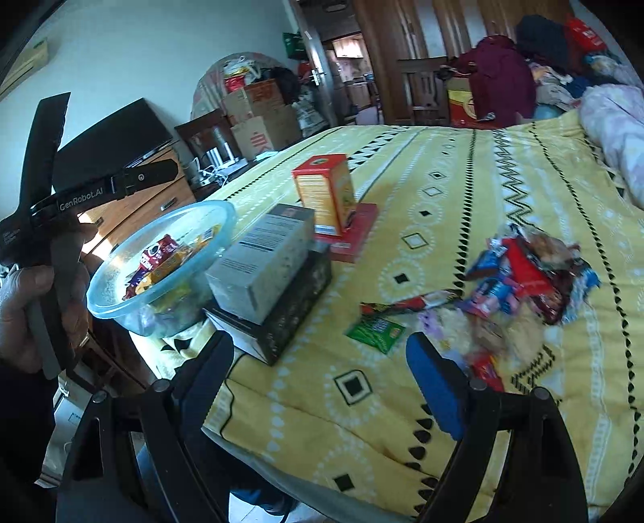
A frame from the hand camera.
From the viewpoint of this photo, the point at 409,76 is 1.450 meters away.
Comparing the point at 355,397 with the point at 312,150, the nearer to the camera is the point at 355,397.
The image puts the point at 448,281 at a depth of 0.345 meters.
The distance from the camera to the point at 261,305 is 0.261 meters.
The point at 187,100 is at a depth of 1.386 meters.
